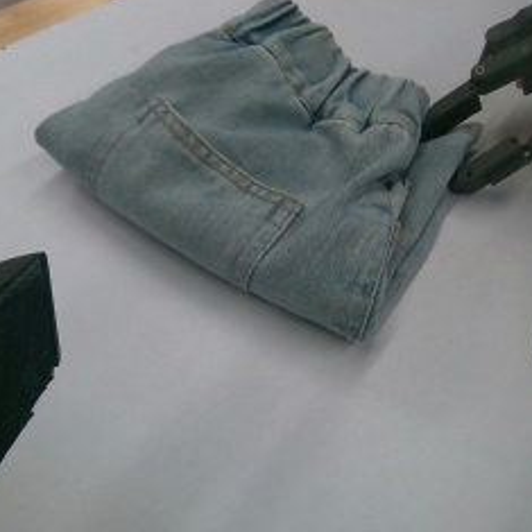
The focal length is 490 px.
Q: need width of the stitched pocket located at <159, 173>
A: Around 4.7 cm, I'd say.
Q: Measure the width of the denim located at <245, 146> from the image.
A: roughly 17.3 cm
